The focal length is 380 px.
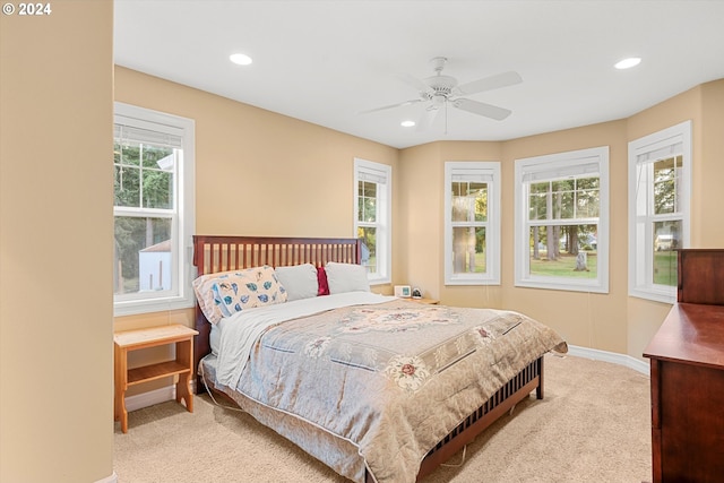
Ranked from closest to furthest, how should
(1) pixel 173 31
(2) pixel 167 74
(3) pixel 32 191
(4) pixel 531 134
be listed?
(3) pixel 32 191
(1) pixel 173 31
(2) pixel 167 74
(4) pixel 531 134

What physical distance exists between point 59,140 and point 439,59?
2382 mm

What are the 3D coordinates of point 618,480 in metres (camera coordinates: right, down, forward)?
(1.44, 1.34, 2.13)

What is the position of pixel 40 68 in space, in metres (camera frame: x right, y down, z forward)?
(-1.27, -0.68, 1.50)

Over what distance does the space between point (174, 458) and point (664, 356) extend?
260 cm

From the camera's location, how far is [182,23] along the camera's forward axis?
237 cm

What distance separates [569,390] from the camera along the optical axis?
134 inches

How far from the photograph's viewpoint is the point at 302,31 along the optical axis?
2.46 meters

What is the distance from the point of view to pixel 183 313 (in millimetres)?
3324

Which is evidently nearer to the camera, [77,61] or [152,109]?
[77,61]

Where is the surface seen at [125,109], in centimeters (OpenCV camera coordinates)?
(-187, -104, 299)

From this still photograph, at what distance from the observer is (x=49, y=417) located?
60.4 inches

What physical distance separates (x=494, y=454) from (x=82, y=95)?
2918 mm

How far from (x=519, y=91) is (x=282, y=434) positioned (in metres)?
3.40

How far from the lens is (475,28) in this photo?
243 cm

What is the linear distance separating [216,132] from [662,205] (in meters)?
4.48

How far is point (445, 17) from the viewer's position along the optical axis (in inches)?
90.9

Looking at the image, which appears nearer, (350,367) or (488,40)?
(350,367)

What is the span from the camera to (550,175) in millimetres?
4785

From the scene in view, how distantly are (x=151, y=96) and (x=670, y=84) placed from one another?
14.5 feet

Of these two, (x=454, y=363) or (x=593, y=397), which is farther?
(x=593, y=397)

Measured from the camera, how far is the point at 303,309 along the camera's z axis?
3.15 meters

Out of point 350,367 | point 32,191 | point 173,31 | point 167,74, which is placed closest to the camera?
point 32,191
